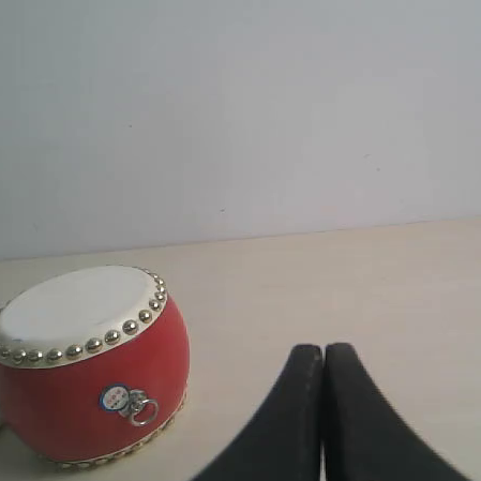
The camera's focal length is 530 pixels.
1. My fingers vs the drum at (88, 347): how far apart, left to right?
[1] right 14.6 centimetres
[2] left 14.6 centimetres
2
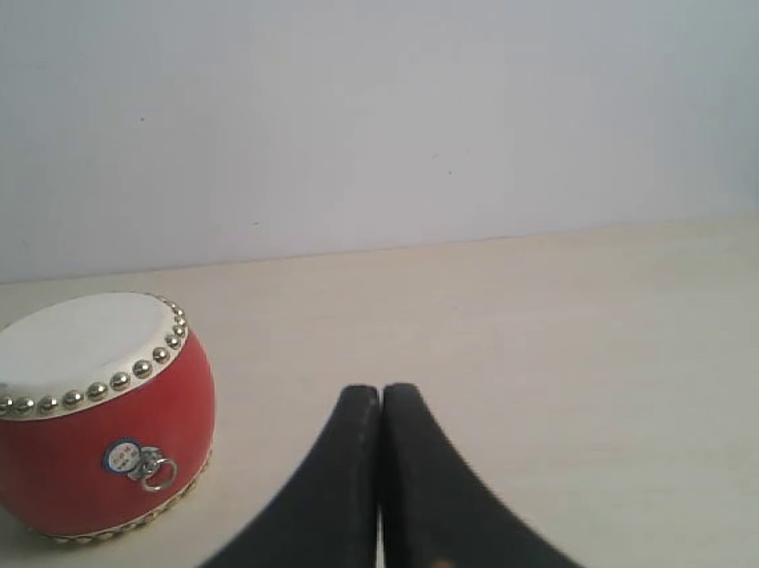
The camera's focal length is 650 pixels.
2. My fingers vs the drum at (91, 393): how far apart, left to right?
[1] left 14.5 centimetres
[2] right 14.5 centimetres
1
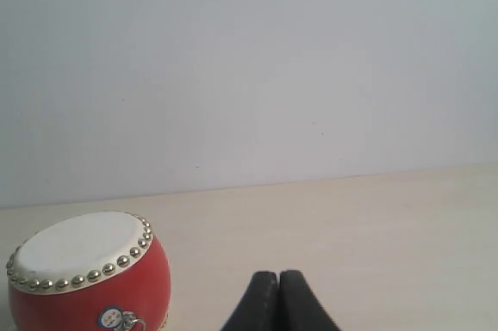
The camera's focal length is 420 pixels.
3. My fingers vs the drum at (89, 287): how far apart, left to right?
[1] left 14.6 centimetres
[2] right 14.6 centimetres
1
